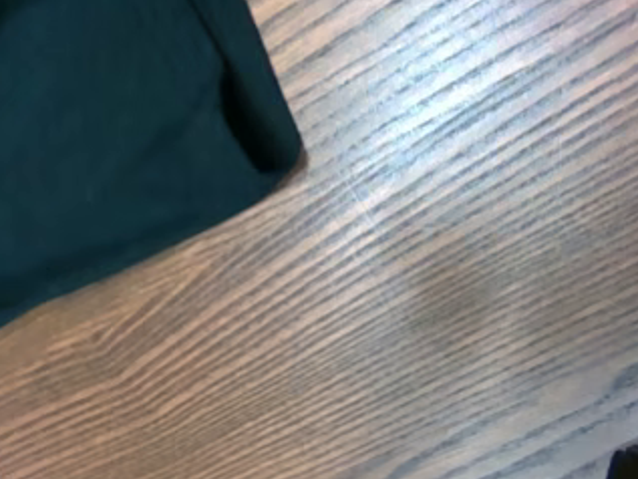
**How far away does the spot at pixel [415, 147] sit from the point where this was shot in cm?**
Its depth is about 21.1 centimetres.

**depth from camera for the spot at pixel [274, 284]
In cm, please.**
It's roughly 23.4 centimetres from the lens.

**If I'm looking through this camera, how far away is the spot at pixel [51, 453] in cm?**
Maybe 28.1 centimetres.

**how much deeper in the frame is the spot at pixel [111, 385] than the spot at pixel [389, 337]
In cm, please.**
Around 4.1 centimetres, I think.

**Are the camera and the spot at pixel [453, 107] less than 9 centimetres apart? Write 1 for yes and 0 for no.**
0

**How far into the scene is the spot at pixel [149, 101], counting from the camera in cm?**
Close to 24.0 centimetres.

